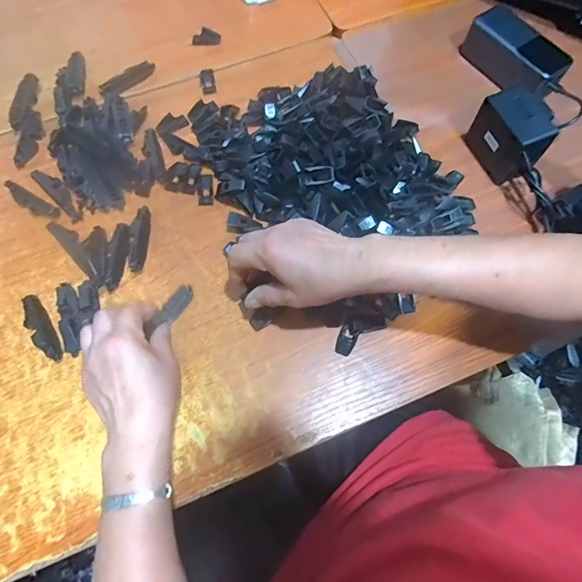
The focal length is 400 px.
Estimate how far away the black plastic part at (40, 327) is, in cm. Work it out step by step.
Edges: (25, 296), (58, 361)
True span ≈ 7.6 cm
Span in the image = √((58 − 25)² + (361 − 296)²) = 73 px
Depth = focal length × true span / span in the image = 400 × 7.6 / 73 = 41.6 cm
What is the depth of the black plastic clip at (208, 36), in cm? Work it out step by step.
Edges: (192, 37), (221, 37)
True span ≈ 4.2 cm
Span in the image = 221 − 192 = 29 px
Depth = focal length × true span / span in the image = 400 × 4.2 / 29 = 57.9 cm
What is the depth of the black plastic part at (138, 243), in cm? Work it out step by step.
Edges: (141, 207), (137, 273)
True span ≈ 7.5 cm
Span in the image = √((141 − 137)² + (273 − 207)²) = 66 px
Depth = focal length × true span / span in the image = 400 × 7.5 / 66 = 45.5 cm
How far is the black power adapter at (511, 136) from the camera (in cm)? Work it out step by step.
Edges: (475, 157), (547, 104)
True span ≈ 10.3 cm
Span in the image = √((547 − 475)² + (157 − 104)²) = 89 px
Depth = focal length × true span / span in the image = 400 × 10.3 / 89 = 46.3 cm
